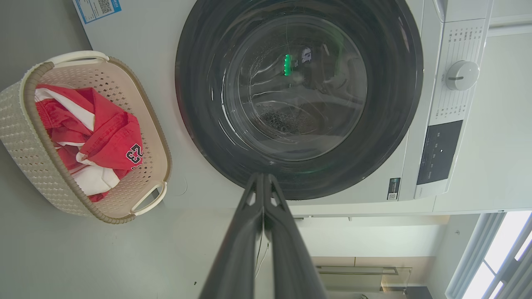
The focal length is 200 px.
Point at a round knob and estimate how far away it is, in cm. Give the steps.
Position in the image: (461, 75)
Endpoints: (447, 72), (477, 78)
Size in pixels = sqrt((477 - 447)^2 + (78 - 72)^2) = 31 px
Physical size: about 5.7 cm
Depth = focal length * physical size / size in pixels = 200 * 5.7 / 31 = 36.8 cm
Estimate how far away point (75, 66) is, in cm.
30.9
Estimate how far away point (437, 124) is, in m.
0.421
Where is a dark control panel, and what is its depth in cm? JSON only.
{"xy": [439, 151], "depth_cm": 44.8}
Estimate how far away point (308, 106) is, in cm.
47.9
